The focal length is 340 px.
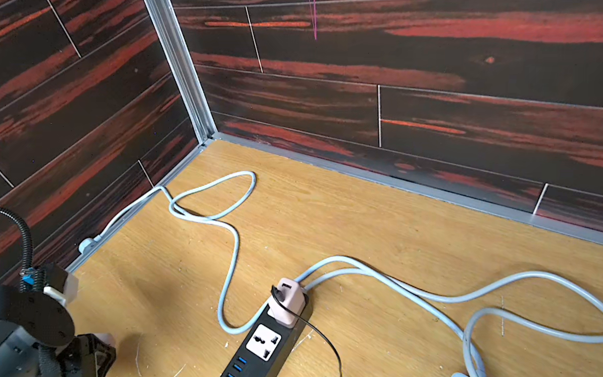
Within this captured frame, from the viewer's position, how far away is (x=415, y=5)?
457 millimetres

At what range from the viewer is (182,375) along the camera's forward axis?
1.359ft

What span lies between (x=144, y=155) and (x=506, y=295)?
0.70 meters

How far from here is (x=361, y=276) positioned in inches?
19.37

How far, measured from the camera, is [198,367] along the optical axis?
0.42 metres

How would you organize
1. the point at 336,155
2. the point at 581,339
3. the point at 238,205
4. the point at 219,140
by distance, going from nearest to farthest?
the point at 581,339, the point at 238,205, the point at 336,155, the point at 219,140

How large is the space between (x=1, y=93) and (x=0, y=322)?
1.501 feet

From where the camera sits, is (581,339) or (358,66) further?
(358,66)

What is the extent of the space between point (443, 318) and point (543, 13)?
1.040 feet

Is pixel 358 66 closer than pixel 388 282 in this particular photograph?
No

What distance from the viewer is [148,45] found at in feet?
2.28

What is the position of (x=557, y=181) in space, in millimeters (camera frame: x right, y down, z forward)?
(316, -4, 498)

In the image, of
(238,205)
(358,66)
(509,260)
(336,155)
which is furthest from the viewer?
(336,155)

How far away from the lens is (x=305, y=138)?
70.3cm

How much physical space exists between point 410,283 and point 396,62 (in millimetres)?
281

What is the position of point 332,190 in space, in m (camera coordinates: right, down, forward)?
(0.050, 0.005, 0.628)

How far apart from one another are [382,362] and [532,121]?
1.060ft

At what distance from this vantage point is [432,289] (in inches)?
18.27

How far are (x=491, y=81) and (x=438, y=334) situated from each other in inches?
11.38

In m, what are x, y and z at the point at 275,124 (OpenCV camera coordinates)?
(-0.062, -0.123, 0.731)

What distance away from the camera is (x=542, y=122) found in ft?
1.52

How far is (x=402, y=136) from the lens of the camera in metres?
0.58

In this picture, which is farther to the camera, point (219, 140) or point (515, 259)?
point (219, 140)
